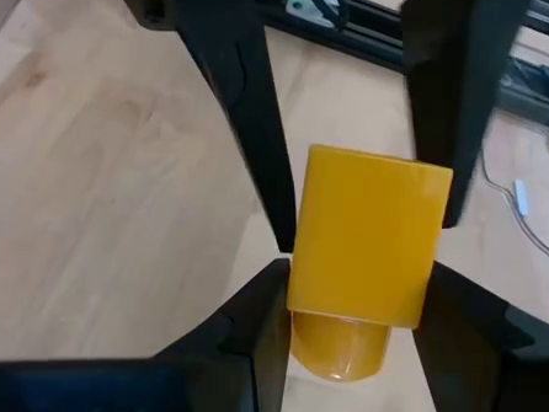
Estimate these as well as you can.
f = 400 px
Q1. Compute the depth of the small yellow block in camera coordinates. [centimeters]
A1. 8.5

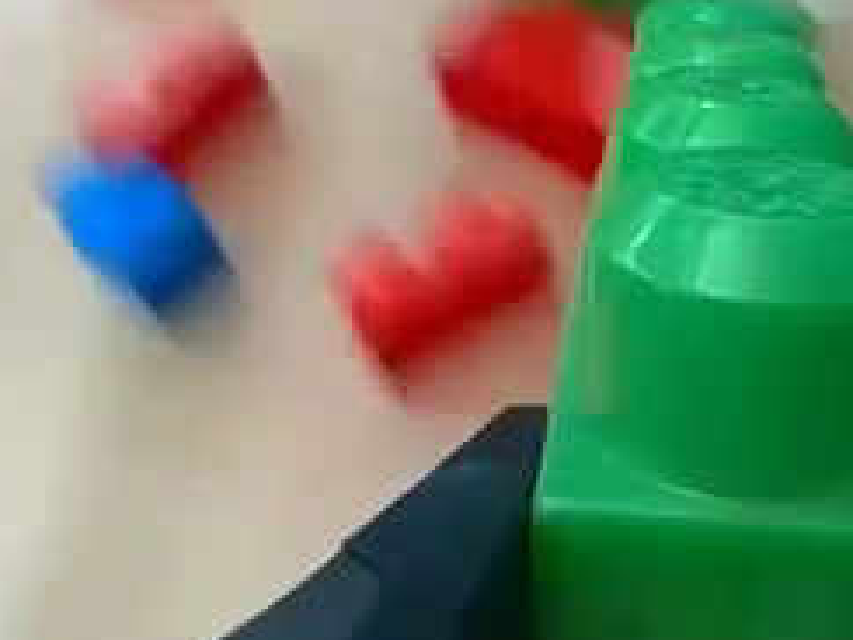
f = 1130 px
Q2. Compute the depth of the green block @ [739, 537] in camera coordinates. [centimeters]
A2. 8.4

